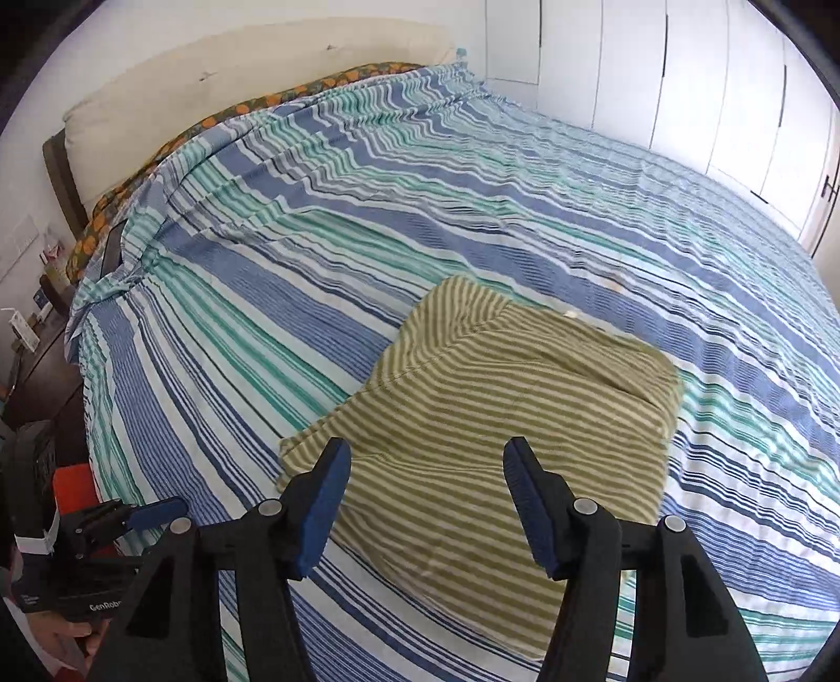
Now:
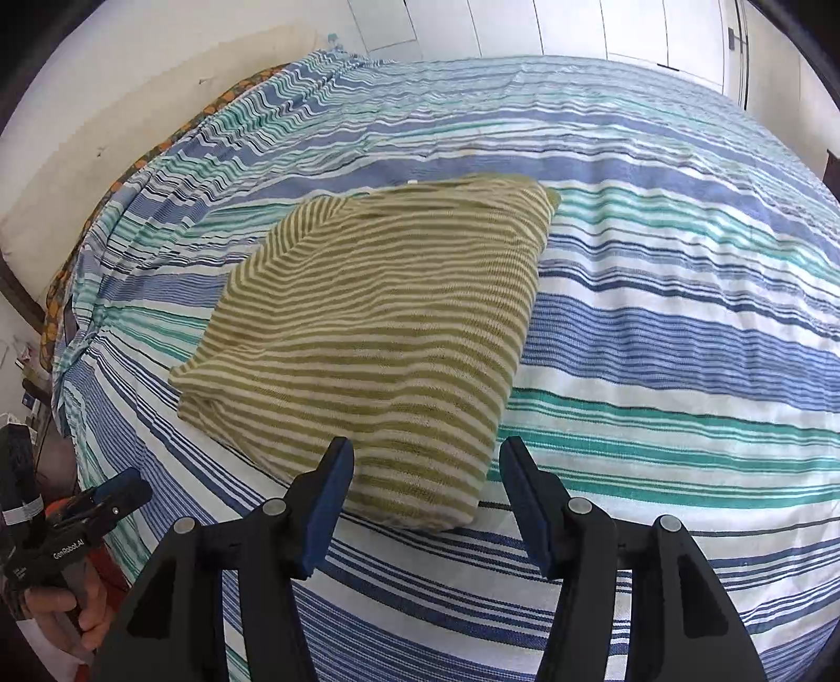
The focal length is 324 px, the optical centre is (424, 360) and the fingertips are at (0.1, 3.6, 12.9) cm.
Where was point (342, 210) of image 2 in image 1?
[500, 314]
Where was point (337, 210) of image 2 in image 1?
[494, 310]
